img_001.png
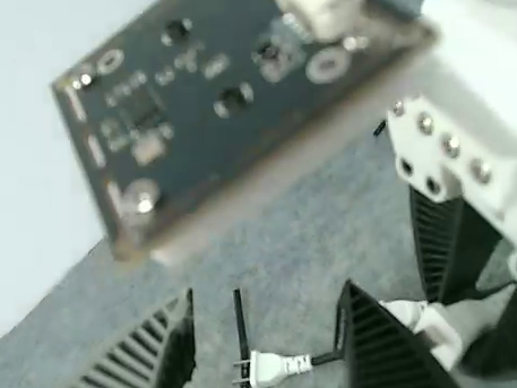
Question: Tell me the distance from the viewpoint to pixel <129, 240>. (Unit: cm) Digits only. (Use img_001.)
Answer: 7

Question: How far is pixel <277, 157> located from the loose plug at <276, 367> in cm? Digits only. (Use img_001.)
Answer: 26

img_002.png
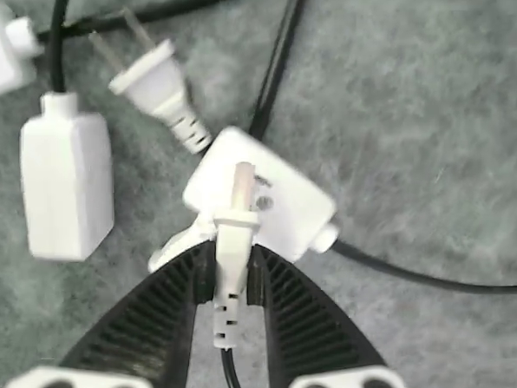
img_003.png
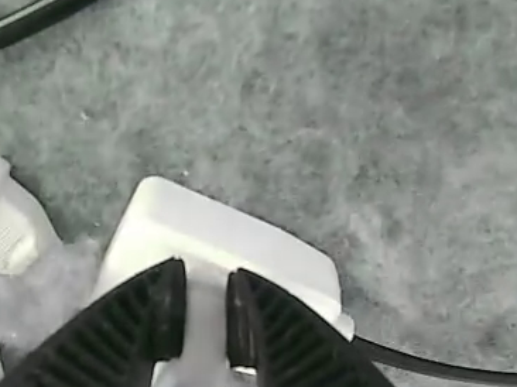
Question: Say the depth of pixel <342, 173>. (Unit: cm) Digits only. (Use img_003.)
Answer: 12

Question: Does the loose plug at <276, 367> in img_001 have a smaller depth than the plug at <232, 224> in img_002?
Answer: No.

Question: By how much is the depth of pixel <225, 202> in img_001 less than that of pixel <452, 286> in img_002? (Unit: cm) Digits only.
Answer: 10

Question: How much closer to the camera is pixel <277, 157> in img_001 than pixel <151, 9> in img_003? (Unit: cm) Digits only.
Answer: 3

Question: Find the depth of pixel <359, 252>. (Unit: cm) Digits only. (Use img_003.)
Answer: 13

